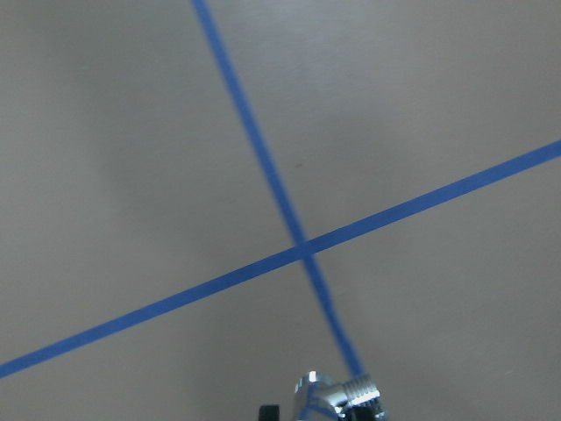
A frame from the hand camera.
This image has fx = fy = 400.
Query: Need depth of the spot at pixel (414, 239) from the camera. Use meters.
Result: The depth is 0.280 meters.
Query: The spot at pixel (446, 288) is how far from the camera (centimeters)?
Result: I'd say 27.8 centimeters.
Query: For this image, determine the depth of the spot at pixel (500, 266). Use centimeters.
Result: Depth: 27.4 centimeters.
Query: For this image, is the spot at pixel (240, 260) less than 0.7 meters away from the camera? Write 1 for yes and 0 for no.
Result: 1
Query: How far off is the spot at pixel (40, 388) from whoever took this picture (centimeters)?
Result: About 31.3 centimeters.
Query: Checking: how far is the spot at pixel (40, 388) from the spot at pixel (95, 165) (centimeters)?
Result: ~17.9 centimeters
